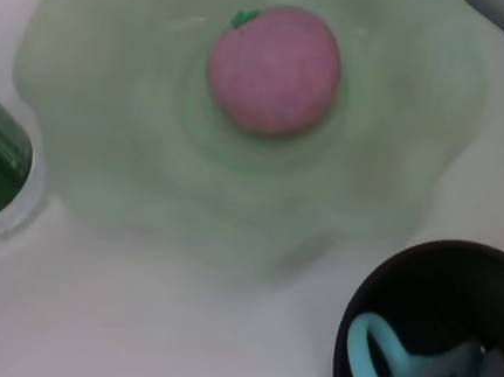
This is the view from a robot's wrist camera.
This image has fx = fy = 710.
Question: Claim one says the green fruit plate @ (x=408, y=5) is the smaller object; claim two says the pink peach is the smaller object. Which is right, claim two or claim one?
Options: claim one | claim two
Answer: claim two

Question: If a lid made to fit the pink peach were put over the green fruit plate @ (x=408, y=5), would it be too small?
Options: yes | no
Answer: yes

